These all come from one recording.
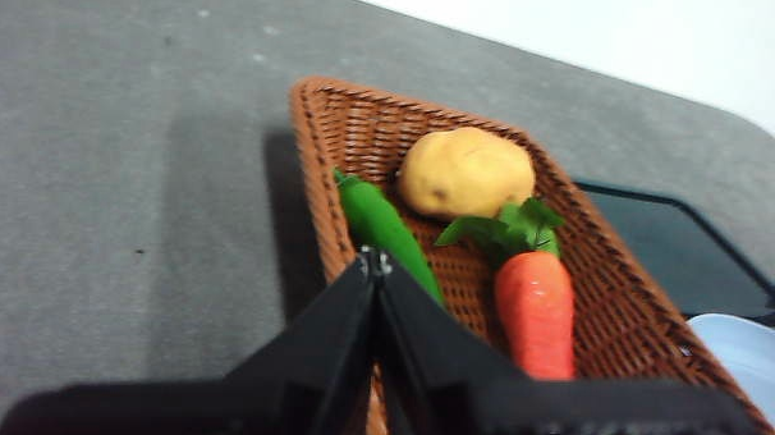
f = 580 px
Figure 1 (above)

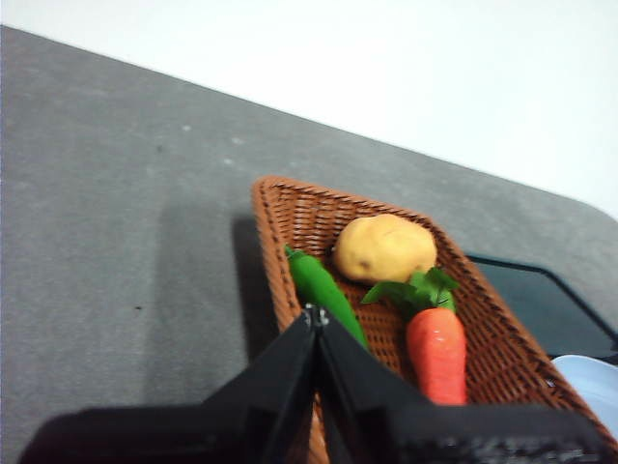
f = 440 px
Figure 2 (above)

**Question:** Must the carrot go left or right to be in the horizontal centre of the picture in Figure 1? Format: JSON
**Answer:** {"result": "left"}

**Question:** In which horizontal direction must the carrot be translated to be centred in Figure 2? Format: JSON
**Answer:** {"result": "left"}

